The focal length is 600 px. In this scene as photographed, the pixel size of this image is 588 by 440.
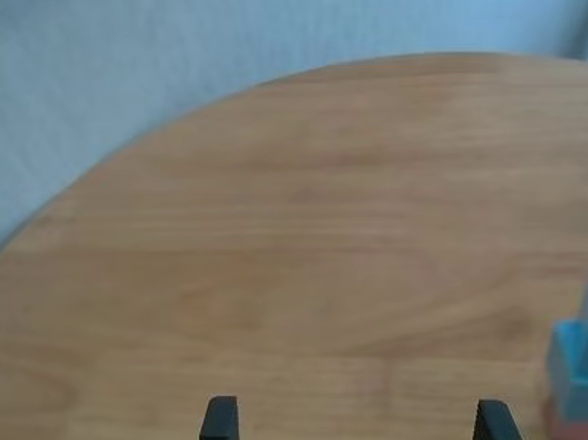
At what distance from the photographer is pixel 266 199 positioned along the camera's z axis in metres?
0.416

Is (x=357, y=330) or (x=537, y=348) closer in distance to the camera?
(x=537, y=348)

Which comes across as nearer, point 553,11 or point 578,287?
point 578,287

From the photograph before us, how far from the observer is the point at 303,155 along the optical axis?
445 mm

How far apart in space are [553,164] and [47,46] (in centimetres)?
35.0

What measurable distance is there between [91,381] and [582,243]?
29.2cm

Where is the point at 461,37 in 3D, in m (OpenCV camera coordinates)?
(0.262, -0.285, 0.943)

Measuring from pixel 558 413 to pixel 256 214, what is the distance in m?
0.230

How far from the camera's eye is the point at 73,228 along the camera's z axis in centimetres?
42.8

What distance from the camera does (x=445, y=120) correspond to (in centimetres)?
44.6

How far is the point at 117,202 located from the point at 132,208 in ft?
0.050

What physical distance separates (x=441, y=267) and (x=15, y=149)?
299 millimetres

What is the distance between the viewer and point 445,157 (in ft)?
1.369

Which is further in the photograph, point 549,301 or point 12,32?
point 12,32

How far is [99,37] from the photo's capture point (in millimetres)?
449

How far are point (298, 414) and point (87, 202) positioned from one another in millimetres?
244

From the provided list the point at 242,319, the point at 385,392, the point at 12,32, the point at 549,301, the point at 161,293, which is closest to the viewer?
the point at 385,392

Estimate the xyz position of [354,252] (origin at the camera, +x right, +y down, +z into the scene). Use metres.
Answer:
(0.038, 0.020, 0.367)

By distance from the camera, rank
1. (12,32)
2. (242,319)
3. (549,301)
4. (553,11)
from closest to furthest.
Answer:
1. (549,301)
2. (242,319)
3. (12,32)
4. (553,11)

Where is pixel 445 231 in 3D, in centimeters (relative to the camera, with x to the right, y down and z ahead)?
(9.4, 0.7, 36.7)

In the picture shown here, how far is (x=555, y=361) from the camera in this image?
23.8 centimetres

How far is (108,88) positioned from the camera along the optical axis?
0.468 metres

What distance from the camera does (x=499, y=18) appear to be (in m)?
1.049
